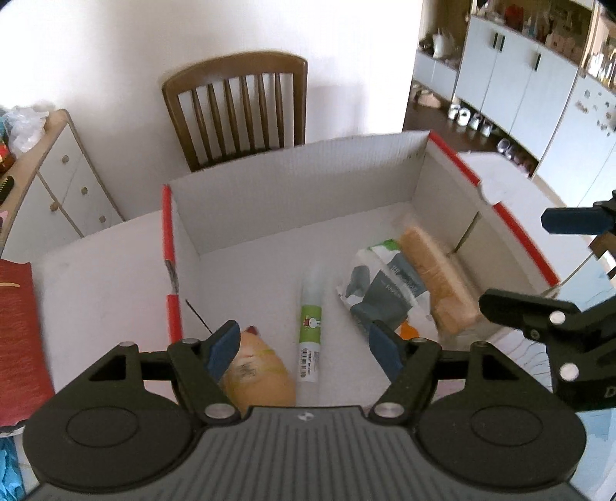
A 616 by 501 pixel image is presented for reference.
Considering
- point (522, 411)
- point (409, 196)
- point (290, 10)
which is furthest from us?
point (290, 10)

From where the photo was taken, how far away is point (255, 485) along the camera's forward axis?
0.038m

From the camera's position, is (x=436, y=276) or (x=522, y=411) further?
(x=436, y=276)

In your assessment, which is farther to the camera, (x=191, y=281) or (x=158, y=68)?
(x=158, y=68)

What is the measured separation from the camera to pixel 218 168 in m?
0.232

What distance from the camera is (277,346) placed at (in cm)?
25.1

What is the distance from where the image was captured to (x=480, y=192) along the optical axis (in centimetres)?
22.7

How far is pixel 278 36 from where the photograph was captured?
71.0 cm

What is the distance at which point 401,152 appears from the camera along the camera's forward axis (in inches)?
11.10

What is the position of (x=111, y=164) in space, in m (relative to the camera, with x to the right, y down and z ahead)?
(-0.690, -0.328, 0.825)

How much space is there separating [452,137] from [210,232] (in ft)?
7.236

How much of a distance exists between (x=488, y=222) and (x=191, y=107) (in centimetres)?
89.4

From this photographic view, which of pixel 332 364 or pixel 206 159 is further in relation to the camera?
pixel 206 159

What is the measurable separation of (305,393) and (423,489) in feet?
0.635

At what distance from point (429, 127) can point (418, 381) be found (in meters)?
2.328

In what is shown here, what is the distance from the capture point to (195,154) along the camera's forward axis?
2.970 feet

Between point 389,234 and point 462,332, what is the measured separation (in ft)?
0.502

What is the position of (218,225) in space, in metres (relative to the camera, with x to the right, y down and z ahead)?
(-0.087, -0.032, 0.282)

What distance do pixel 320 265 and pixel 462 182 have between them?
0.555 ft

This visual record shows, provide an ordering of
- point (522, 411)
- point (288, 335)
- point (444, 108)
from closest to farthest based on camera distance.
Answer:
point (522, 411), point (288, 335), point (444, 108)

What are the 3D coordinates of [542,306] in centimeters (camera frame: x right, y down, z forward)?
(9.7, 2.0, 8.7)

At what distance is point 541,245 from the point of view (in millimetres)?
316

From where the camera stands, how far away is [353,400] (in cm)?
21.8
